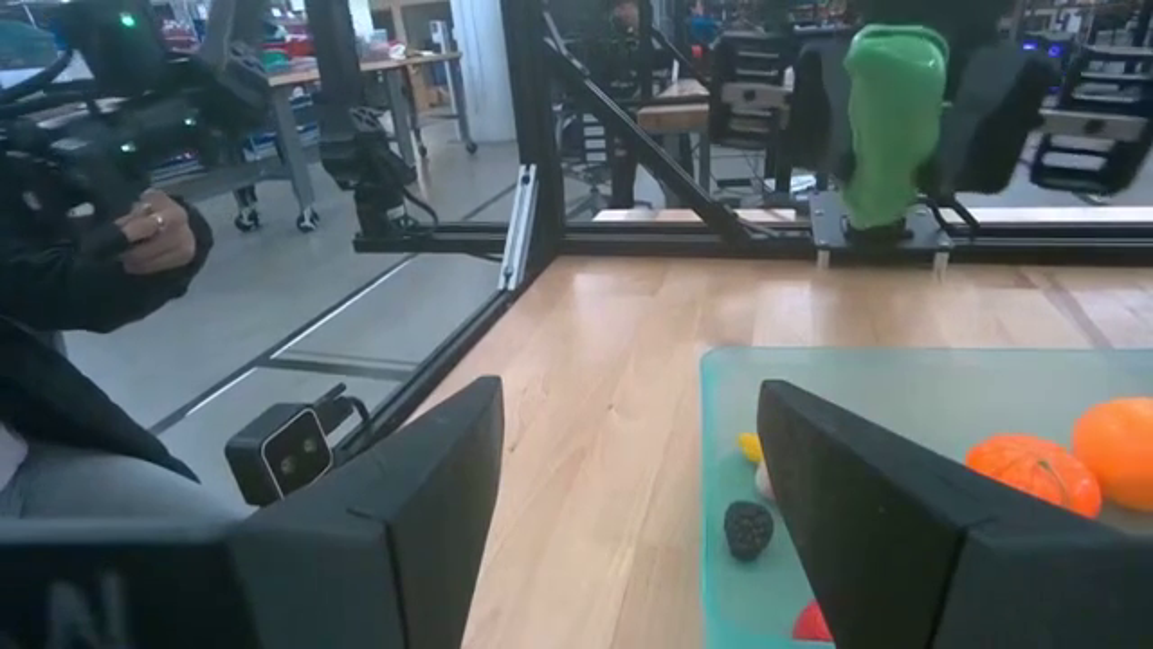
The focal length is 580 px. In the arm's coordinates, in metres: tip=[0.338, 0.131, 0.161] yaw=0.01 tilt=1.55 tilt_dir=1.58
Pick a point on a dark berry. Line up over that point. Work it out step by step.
Dark berry: at (746, 516)
Going straight down, the gripper lands: below the picture
Gap right in the picture ≈ 0.059 m
Gap up in the picture ≈ 0.131 m
Picture right, in the arm's axes = (cos(yaw), sin(yaw)) = (cos(0.01), sin(0.01)) = (1.000, 0.010)
Picture up, in the arm's axes = (-sin(yaw), cos(yaw)) = (-0.010, 1.000)
Move = gap right × picture right + gap up × picture up = 0.059 × (1.000, 0.010) + 0.131 × (-0.010, 1.000) = (0.058, 0.132) m
New position = tip + move = (0.338, 0.131) + (0.058, 0.132) = (0.396, 0.263) m
Length of the move = √(0.058² + 0.132²) = 0.144 m
Lined up before moving (within 0.02 m)? 0.144 ≥ 0.02, so no
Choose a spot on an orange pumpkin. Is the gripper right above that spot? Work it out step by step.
Orange pumpkin: at (1022, 460)
Going straight down, the gripper lands: below the picture
Gap right in the picture ≈ 0.189 m
Gap up in the picture ≈ 0.134 m
Picture right, in the arm's axes = (cos(yaw), sin(yaw)) = (cos(0.01), sin(0.01)) = (1.000, 0.010)
Picture up, in the arm's axes = (-sin(yaw), cos(yaw)) = (-0.010, 1.000)
Move = gap right × picture right + gap up × picture up = 0.189 × (1.000, 0.010) + 0.134 × (-0.010, 1.000) = (0.188, 0.136) m
New position = tip + move = (0.338, 0.131) + (0.188, 0.136) = (0.526, 0.267) m
Length of the move = √(0.188² + 0.136²) = 0.232 m
Lined up (within 0.02 m)? 0.232 ≥ 0.02, so no
